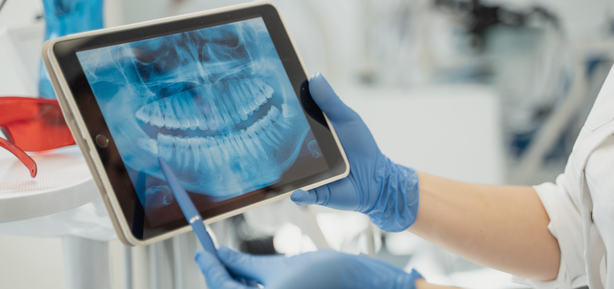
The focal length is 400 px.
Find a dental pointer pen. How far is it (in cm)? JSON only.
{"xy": [187, 208], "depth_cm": 33.3}
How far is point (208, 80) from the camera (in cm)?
38.4
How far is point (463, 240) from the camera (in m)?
0.500
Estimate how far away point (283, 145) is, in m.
0.408
